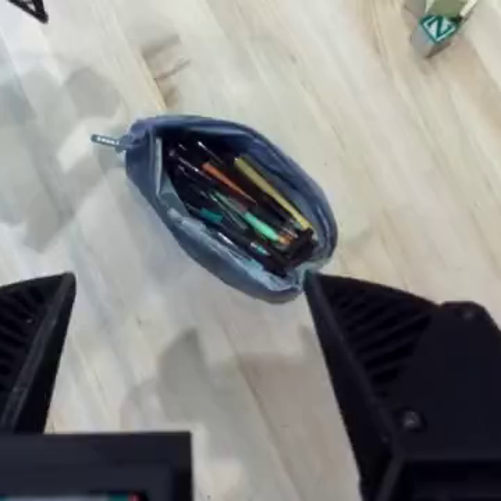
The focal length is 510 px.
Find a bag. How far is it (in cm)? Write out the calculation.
Position in the image: (241, 272)
Edges: (174, 236), (269, 141)
Span in the image = sqrt((269 - 174)**2 + (236 - 141)**2) = 134 px
Real span ~ 11.7 cm
Distance from the camera = focal length * real span / span in the image = 510 * 11.7 / 134 = 44.5 cm
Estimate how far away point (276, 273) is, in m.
0.492
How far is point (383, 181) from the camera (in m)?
0.522
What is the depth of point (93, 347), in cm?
52.7
